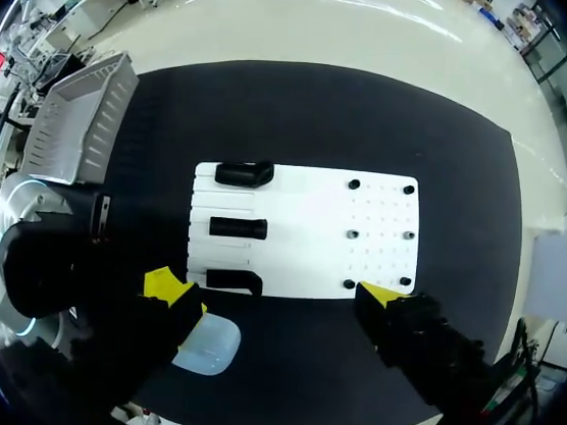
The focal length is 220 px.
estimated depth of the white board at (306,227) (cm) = 25
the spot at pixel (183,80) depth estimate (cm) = 28
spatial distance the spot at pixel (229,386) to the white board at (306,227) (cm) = 26
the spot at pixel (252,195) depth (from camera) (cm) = 25
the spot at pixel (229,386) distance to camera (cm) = 23
